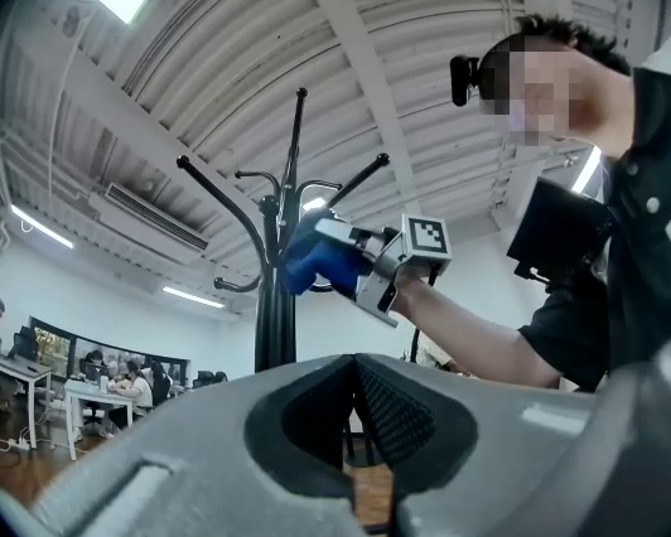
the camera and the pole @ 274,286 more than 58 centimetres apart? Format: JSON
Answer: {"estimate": false}
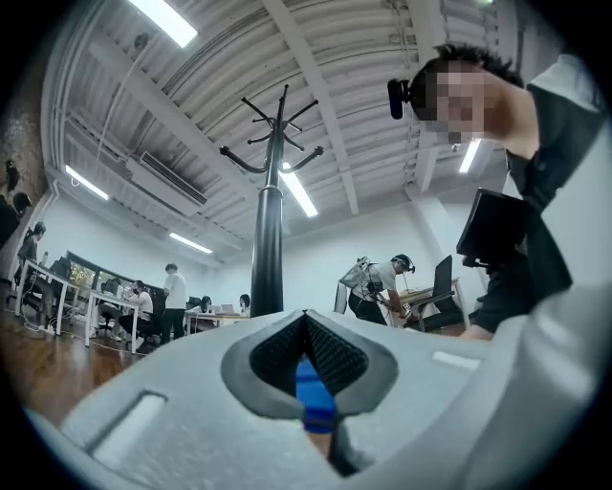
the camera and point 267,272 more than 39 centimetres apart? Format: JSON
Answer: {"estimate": false}
